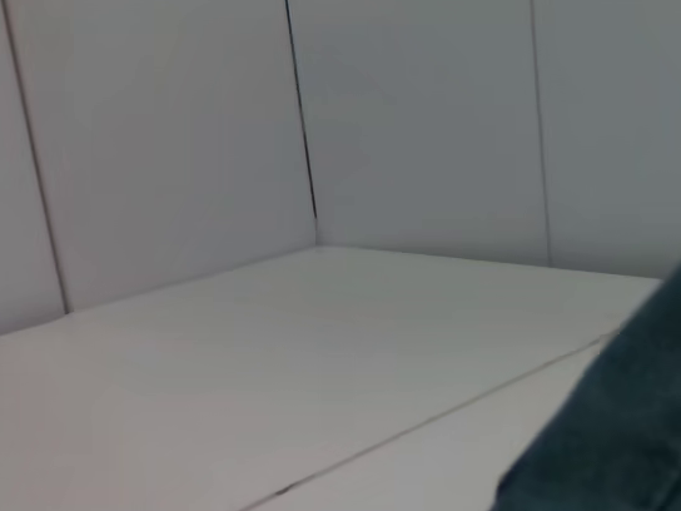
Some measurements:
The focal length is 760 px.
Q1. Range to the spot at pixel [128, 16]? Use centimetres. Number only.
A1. 95.3

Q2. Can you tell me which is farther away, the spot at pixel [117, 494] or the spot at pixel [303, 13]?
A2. spot at pixel [303, 13]

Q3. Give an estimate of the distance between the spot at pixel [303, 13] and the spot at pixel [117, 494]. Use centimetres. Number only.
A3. 79.5

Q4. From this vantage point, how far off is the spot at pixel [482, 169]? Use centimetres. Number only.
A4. 91.9

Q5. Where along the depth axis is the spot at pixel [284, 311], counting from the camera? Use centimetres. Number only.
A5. 80.8

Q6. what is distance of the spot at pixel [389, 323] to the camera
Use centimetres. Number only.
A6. 71.6

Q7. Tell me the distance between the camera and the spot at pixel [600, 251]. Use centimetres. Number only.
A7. 83.2

